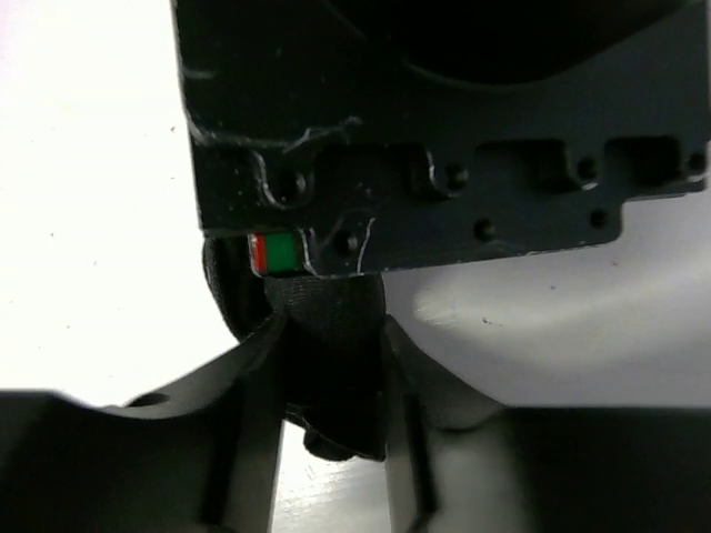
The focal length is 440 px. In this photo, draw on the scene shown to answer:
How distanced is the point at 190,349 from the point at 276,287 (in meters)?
0.078

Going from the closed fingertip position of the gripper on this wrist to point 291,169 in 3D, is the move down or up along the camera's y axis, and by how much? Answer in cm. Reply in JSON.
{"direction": "up", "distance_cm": 3.8}

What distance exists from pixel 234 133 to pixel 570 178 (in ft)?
0.238

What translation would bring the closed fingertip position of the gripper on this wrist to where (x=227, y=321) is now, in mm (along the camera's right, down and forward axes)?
(-39, 1, 6)

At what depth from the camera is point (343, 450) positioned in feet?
0.458

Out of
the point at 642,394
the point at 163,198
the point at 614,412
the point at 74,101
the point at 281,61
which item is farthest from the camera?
the point at 74,101

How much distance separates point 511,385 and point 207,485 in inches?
4.52

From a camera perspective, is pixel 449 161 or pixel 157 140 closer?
pixel 449 161

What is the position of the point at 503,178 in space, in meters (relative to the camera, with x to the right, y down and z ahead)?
(0.034, -0.021, 0.098)

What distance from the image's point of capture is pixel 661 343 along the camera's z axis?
13.5 cm

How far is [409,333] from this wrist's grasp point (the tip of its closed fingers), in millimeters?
29

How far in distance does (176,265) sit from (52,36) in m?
0.151

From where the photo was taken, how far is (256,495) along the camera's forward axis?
0.296ft

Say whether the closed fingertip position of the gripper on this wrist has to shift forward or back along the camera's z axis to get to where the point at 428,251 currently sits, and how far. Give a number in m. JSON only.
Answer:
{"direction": "back", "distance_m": 0.051}

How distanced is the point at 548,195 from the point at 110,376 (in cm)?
20.4

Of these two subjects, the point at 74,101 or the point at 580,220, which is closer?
the point at 580,220

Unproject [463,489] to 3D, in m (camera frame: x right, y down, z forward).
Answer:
(0.013, 0.026, 0.050)

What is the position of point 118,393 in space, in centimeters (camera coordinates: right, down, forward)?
(-11.1, 5.9, 20.3)

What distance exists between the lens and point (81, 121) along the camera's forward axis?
220mm

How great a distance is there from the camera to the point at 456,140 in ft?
0.298

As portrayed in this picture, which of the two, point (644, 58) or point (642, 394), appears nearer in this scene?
point (644, 58)

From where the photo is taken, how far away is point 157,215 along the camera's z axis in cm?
20.1

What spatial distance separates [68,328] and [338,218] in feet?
0.625

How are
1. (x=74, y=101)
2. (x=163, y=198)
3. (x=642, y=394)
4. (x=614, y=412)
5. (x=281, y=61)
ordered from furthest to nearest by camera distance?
(x=74, y=101) → (x=163, y=198) → (x=642, y=394) → (x=281, y=61) → (x=614, y=412)

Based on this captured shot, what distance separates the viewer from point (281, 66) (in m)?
0.084

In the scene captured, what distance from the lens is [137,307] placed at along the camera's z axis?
7.96 inches

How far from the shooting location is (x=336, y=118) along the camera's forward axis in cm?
8.7
